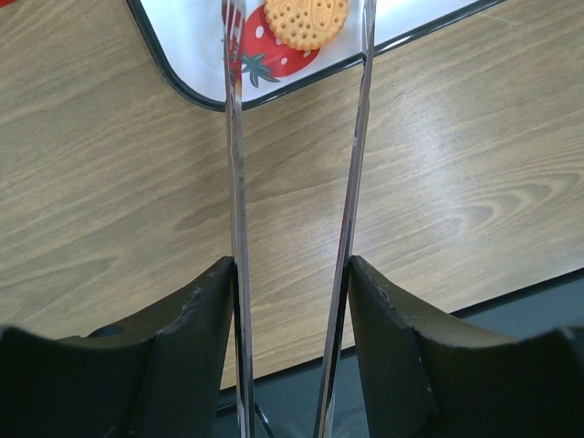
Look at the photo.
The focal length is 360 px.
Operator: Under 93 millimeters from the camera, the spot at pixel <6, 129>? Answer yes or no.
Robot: no
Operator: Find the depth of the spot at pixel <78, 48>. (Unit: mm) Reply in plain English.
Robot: 216 millimeters or so.
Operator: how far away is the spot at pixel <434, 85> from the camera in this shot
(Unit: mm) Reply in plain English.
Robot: Its depth is about 225 millimeters.
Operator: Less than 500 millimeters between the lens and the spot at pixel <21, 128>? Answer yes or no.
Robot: yes
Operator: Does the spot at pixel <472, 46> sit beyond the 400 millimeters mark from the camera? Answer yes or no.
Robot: no
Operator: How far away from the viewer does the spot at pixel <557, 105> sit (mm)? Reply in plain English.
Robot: Close to 230 millimeters.
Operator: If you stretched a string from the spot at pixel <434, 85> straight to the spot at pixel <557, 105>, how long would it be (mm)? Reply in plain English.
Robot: About 83 millimeters apart.
